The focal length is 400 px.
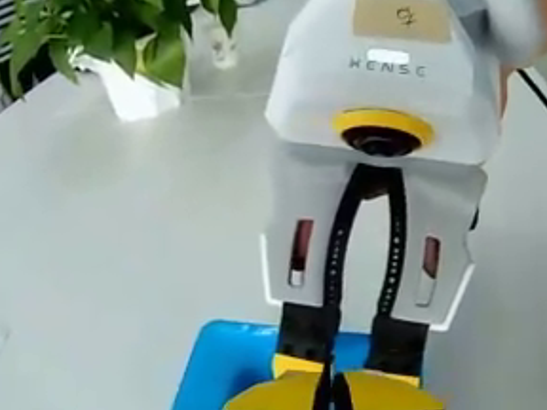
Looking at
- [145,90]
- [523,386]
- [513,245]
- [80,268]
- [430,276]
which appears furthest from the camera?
[145,90]

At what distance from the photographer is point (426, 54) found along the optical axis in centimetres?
8.6

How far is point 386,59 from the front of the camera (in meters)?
0.088

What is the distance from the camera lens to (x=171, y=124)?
563 millimetres

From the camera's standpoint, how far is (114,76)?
552 mm

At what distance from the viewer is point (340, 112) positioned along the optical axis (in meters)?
0.102

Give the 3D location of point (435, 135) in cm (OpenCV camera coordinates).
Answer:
(4.5, -1.9, 10.3)

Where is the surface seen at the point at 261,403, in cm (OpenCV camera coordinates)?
(-0.4, 4.8, 8.9)

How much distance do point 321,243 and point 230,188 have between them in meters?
0.264

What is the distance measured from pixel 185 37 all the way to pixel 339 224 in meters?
0.415

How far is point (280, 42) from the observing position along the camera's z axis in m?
0.794

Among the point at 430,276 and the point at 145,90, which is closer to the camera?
the point at 430,276

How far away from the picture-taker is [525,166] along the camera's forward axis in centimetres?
35.5

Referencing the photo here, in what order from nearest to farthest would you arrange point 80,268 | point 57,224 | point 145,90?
point 80,268
point 57,224
point 145,90

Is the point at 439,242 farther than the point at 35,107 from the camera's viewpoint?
No

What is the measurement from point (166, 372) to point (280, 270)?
0.508 ft

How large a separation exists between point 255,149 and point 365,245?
20.2 centimetres

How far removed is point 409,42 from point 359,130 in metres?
0.027

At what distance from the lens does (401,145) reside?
106mm

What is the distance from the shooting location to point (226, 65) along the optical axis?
0.708m

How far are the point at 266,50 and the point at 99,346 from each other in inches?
25.61

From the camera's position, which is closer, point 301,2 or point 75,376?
point 75,376

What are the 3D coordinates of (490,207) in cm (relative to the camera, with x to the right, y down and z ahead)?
(19.3, 0.4, 32.0)
